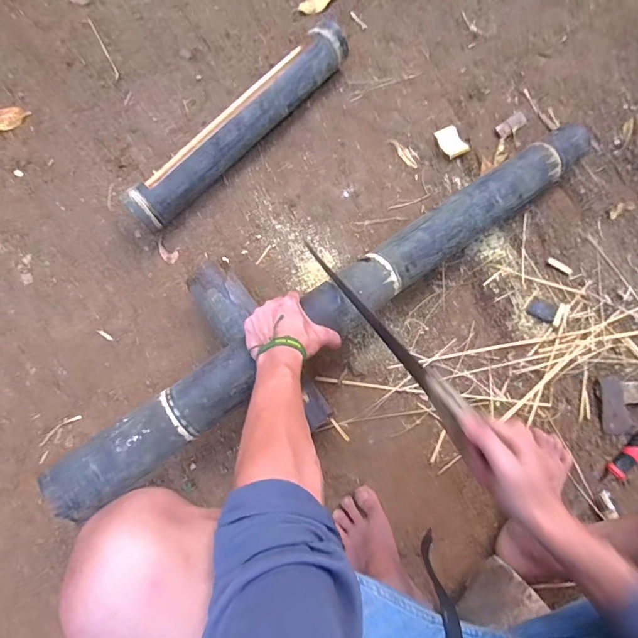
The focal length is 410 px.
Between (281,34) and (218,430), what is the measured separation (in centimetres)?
78.9

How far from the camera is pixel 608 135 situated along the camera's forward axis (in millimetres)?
783

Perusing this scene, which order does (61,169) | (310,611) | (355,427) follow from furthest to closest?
1. (61,169)
2. (355,427)
3. (310,611)

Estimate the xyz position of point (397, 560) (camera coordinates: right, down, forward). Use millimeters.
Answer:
(112, 347, 587)

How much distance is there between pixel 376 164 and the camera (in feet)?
2.56

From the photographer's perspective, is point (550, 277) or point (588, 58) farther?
point (588, 58)

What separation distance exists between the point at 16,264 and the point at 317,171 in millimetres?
578

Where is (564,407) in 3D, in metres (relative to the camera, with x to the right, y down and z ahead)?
(0.410, 0.147, 0.680)

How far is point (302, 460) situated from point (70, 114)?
842 millimetres

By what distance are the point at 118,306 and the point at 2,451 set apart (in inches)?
11.88

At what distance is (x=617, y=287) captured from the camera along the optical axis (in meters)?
0.72

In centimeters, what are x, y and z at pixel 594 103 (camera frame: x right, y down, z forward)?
(53.4, -41.6, 79.0)

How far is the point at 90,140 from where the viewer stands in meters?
0.80

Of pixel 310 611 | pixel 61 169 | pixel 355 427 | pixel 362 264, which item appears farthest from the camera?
pixel 61 169

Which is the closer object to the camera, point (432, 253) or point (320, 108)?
point (432, 253)

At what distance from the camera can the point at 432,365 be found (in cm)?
69.6

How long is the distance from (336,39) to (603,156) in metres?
0.54

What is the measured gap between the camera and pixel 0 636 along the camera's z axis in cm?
63.7

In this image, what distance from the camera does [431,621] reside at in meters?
0.41

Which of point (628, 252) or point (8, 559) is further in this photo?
point (628, 252)

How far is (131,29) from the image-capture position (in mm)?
830

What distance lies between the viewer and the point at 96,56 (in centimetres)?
82.4

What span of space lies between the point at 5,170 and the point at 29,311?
0.955ft
